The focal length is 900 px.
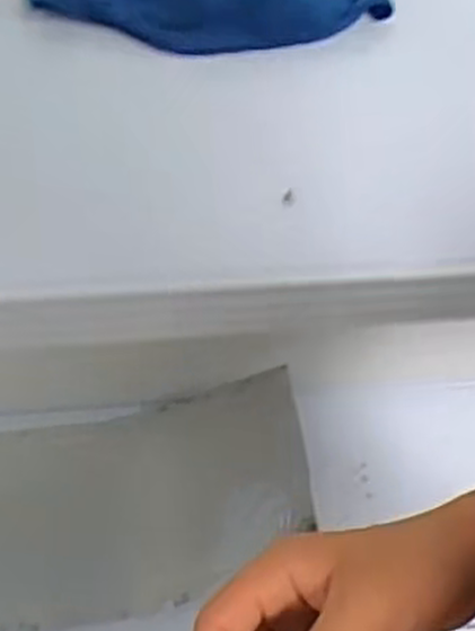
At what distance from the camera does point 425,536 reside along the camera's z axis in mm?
344

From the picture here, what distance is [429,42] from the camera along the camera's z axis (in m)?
0.743

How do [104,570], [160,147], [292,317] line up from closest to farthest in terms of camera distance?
[292,317]
[160,147]
[104,570]

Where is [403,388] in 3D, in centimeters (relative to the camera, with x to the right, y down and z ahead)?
(26.8, 11.8, 142.8)

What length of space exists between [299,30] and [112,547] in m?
0.835

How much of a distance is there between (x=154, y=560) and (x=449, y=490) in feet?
1.894

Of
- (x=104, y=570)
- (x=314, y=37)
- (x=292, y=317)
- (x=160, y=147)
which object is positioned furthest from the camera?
(x=104, y=570)

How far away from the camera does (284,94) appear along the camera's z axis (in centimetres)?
72.8

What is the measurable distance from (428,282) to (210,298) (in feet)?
0.448

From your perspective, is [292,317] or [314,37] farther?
[314,37]

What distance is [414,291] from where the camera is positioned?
1.857ft

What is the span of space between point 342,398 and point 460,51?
2.531 ft

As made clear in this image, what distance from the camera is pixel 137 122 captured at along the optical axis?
72.8cm

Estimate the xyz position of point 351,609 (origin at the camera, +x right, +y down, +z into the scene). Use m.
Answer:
(0.042, 0.108, 0.318)

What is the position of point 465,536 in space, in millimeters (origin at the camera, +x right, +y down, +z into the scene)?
(89, 87, 339)

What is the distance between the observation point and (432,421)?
1.479 meters

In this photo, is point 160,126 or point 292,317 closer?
point 292,317

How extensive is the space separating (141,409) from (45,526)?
21.9 cm

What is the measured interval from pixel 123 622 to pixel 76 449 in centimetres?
28.0

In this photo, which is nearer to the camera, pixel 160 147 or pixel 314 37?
pixel 314 37

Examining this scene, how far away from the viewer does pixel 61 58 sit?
683 millimetres

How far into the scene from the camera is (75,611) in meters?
1.241

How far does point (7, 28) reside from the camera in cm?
69.2
